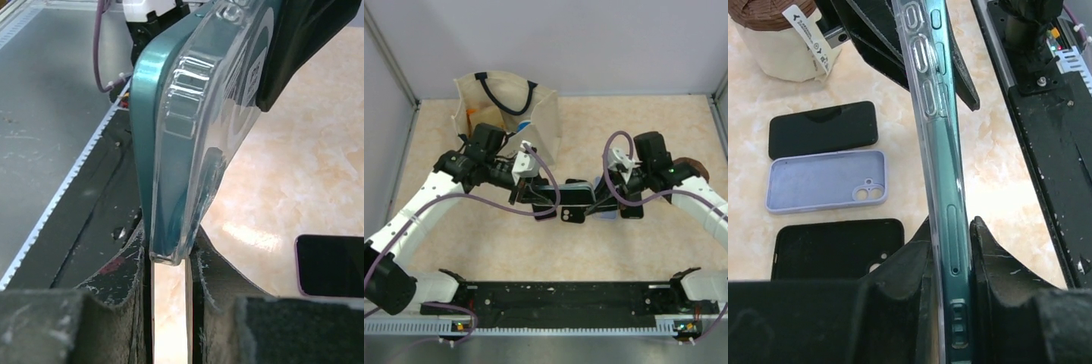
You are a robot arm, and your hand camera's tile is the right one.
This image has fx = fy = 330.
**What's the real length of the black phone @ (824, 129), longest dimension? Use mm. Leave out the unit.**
147

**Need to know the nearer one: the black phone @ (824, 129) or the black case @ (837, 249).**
black case

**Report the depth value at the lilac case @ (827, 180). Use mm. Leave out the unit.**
424

